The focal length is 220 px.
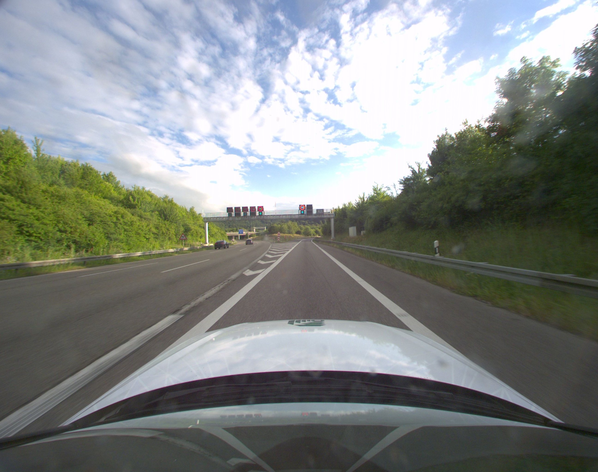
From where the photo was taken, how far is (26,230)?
53.5ft

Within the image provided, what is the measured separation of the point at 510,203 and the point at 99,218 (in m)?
33.8

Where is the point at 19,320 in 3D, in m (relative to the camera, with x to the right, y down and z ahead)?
(-5.37, 1.61, 4.24)

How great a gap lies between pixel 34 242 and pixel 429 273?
2679 cm

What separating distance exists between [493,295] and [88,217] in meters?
32.1

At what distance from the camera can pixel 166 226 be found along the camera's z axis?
3700cm

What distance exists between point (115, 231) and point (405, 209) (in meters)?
30.4

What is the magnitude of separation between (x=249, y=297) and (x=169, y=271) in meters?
7.31

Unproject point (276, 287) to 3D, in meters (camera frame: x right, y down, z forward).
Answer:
(-0.81, 1.60, 6.79)

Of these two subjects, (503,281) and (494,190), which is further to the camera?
(494,190)

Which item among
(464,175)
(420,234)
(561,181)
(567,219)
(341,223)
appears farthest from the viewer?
(341,223)

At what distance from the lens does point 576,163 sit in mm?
7641

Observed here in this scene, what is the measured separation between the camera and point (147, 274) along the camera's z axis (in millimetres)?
10020

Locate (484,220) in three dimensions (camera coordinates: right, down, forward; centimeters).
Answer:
(1017, -79, 1258)

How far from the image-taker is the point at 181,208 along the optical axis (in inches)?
2647

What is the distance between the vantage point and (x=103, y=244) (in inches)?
874

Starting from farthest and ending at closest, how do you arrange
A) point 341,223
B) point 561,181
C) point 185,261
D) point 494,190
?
point 341,223 > point 185,261 > point 494,190 > point 561,181

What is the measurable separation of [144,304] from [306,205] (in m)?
47.6

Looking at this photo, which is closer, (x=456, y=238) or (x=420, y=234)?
(x=456, y=238)

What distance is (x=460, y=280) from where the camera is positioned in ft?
20.5

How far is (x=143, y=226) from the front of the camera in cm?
2986

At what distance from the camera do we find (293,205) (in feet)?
171

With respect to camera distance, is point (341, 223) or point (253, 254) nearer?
point (253, 254)
